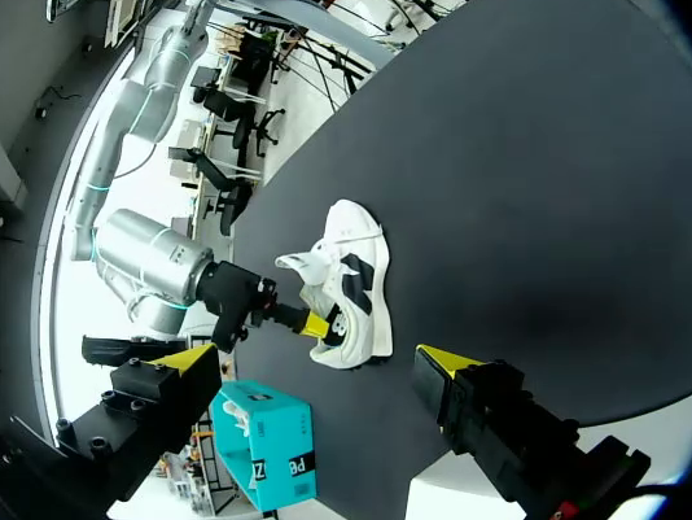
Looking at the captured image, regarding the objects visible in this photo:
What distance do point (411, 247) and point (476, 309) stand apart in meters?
0.143

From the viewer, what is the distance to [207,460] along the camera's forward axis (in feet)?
8.260

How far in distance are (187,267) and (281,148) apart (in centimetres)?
278.9

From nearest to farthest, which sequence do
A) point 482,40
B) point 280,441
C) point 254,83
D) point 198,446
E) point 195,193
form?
point 482,40 → point 280,441 → point 198,446 → point 195,193 → point 254,83

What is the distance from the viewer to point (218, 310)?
1.095 ft

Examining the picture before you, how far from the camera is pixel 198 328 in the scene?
2.824 metres

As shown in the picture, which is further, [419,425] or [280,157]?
[280,157]

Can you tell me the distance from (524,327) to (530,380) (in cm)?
6.6

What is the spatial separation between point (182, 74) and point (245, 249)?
0.698 metres

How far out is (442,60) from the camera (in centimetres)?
36.8

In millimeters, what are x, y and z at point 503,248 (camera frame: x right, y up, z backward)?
(197, 12, -301)

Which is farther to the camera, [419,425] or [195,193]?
[195,193]

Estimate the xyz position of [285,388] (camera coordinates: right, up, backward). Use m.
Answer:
(-0.157, -0.355, -0.681)

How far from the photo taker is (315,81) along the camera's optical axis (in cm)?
236.7

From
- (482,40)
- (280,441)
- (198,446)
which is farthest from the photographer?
(198,446)

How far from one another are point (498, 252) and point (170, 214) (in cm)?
361.0

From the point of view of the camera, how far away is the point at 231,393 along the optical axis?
2.117 feet

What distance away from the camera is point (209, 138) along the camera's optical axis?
3.028 m

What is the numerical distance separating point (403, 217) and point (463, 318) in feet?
0.613

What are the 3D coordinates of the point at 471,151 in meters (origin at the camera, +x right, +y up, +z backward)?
(0.182, 0.151, -0.339)

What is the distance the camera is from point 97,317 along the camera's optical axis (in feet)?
6.941

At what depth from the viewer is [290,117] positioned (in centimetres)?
269.3
